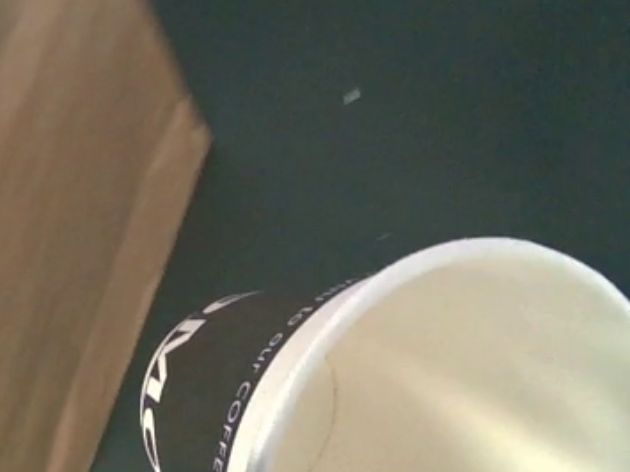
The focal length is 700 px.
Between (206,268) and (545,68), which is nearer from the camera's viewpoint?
(206,268)

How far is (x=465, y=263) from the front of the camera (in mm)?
115

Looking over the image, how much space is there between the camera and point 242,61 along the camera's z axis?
1.775 ft

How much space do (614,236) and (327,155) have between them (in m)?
0.197

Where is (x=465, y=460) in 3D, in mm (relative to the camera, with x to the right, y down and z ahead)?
(35, 53, 164)

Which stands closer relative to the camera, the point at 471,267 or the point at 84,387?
the point at 471,267

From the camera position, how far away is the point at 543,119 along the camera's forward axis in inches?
19.95

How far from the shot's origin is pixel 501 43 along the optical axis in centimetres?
53.2

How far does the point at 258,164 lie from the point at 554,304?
1.291 ft

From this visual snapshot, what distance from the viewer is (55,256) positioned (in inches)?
12.68

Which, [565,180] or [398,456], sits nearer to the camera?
[398,456]

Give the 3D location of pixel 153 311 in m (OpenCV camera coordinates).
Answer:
(-0.113, 0.053, 0.475)

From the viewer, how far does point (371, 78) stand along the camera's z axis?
20.80 inches

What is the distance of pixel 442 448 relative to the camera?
0.169 meters

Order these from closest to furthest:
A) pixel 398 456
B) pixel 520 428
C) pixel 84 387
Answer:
pixel 520 428
pixel 398 456
pixel 84 387

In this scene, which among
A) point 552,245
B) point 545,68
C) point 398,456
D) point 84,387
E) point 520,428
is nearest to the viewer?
point 520,428

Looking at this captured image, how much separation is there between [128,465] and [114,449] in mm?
15

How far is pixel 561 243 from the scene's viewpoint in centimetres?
47.3

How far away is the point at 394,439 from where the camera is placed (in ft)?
0.582

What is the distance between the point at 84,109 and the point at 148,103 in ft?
0.256

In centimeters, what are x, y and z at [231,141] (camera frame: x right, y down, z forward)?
(-6.3, -7.0, 51.7)

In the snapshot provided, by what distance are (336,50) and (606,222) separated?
226mm

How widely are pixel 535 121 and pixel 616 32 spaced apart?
93mm
